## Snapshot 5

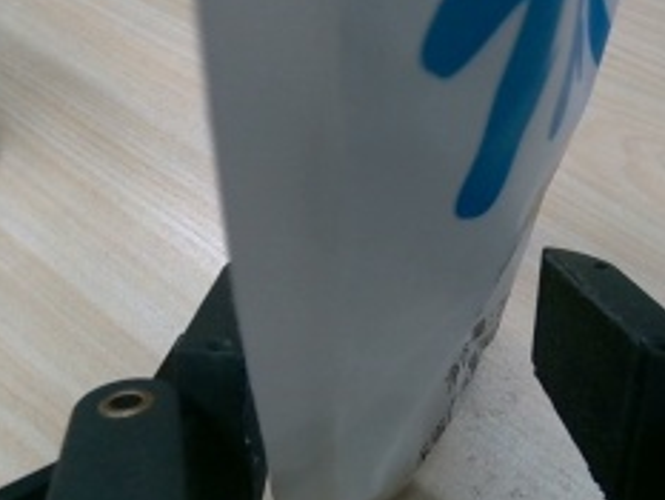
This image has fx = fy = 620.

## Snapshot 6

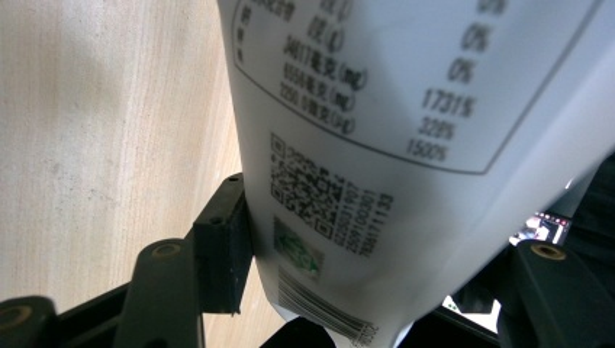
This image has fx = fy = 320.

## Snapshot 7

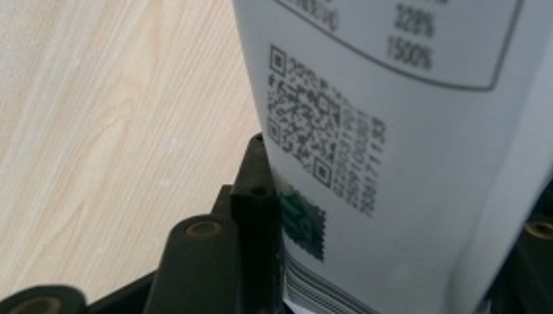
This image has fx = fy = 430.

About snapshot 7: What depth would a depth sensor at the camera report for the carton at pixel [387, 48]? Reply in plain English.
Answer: The z-distance from the camera to the carton at pixel [387, 48] is 5.2 centimetres.
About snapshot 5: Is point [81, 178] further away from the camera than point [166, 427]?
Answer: Yep
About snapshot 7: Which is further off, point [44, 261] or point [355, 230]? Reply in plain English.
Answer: As for point [44, 261] and point [355, 230], the farther away is point [44, 261].
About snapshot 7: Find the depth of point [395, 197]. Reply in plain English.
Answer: Point [395, 197] lies at roughly 6.5 centimetres from the camera.
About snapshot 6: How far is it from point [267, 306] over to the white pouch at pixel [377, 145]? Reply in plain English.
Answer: Point [267, 306] and the white pouch at pixel [377, 145] sit about 36.5 centimetres from each other.
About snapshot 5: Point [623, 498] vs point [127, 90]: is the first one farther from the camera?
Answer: Nope
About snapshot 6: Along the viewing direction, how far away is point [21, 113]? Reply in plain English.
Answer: From the lens, point [21, 113] is about 12.1 centimetres away.
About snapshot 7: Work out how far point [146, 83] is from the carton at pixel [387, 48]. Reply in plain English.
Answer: The estimated distance from the carton at pixel [387, 48] to point [146, 83] is 24.8 centimetres.
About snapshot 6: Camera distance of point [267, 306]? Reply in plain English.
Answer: The estimated depth of point [267, 306] from the camera is 36.9 centimetres.
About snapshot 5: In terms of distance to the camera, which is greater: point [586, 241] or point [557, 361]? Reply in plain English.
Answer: As for point [586, 241] and point [557, 361], the farther away is point [586, 241].
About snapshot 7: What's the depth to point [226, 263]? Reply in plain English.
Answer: From the lens, point [226, 263] is about 6.5 centimetres away.
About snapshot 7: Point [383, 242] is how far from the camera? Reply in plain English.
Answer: The camera's distance to point [383, 242] comes out to 7.2 centimetres.
